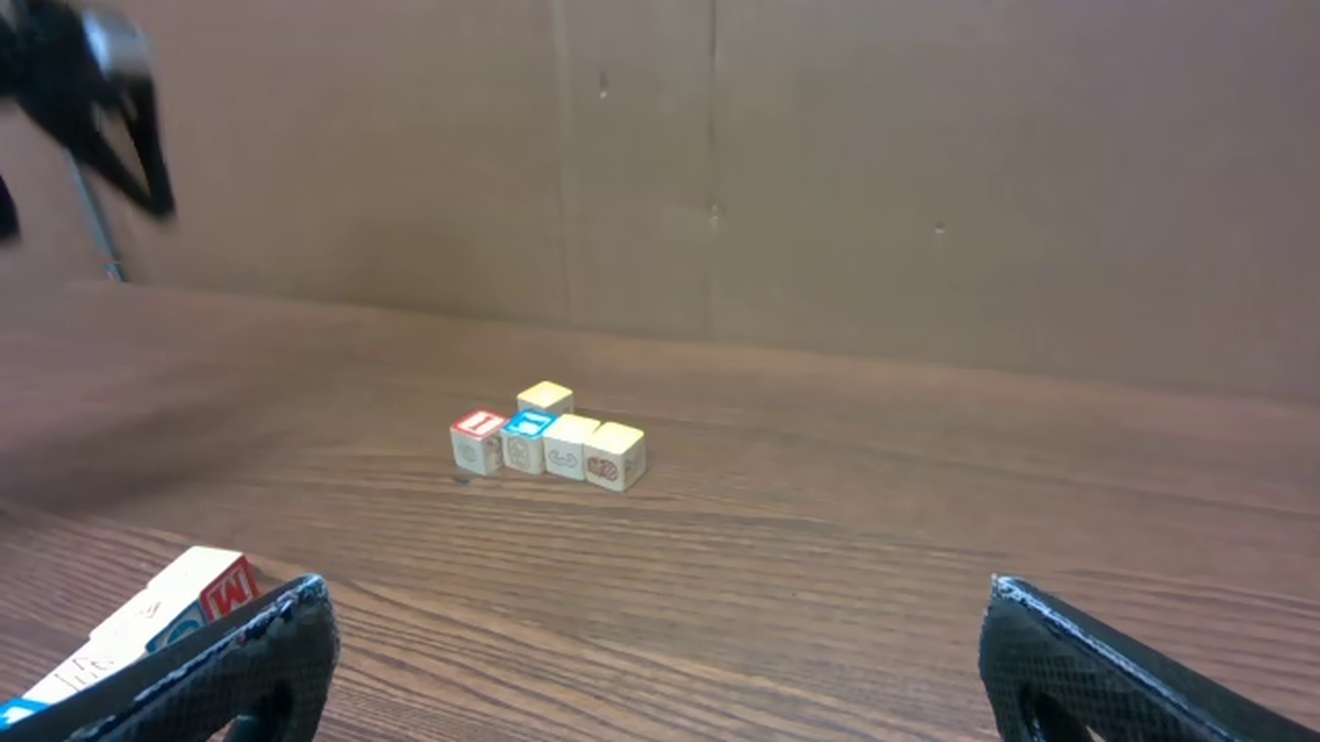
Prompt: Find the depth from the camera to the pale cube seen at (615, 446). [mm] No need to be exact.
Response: By my estimate, the pale cube seen at (615, 446) is 425 millimetres from the camera.

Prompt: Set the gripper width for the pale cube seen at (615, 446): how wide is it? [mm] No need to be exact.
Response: From the image, the width of the pale cube seen at (615, 446) is estimated at 43 millimetres.

